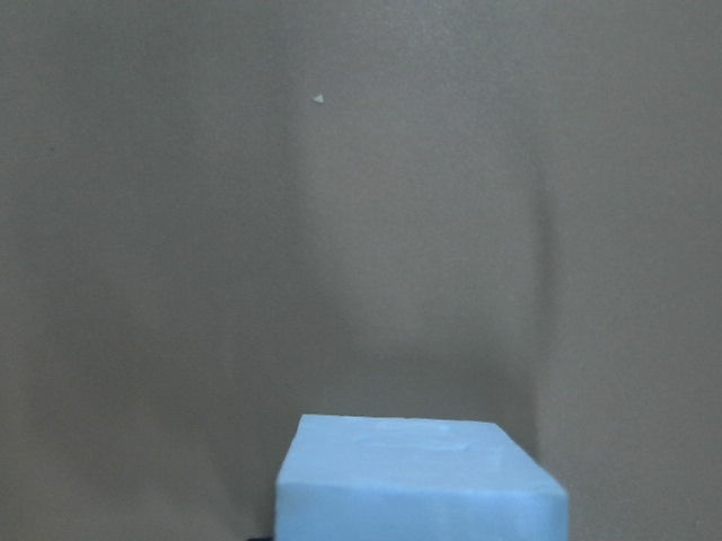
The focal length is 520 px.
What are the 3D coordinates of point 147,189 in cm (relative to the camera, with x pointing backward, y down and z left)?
(-16.9, -2.7, 6.9)

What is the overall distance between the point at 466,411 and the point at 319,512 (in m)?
0.07

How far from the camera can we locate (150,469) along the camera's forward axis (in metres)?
0.17

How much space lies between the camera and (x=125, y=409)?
0.17 metres

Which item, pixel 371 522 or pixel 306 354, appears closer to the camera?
pixel 371 522

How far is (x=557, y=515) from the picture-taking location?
108 millimetres

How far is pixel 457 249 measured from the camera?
169 mm

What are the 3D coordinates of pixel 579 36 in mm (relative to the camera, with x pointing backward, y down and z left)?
(-170, -77, -71)

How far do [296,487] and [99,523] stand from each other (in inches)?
3.87

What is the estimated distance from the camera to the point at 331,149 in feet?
0.56

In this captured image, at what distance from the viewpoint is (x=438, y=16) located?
170mm

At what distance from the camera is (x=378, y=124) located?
16.9cm

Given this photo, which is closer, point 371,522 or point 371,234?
point 371,522

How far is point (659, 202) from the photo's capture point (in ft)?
0.56

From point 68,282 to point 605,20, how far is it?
0.19 m

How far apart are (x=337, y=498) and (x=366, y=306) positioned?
7.1 cm

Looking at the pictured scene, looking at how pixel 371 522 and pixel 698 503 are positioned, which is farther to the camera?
pixel 698 503

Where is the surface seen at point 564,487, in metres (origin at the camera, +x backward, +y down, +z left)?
(-0.168, 0.069, -0.065)

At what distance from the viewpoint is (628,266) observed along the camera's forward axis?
169 millimetres

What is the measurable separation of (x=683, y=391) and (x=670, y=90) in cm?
9.8

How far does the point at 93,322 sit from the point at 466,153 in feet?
0.43
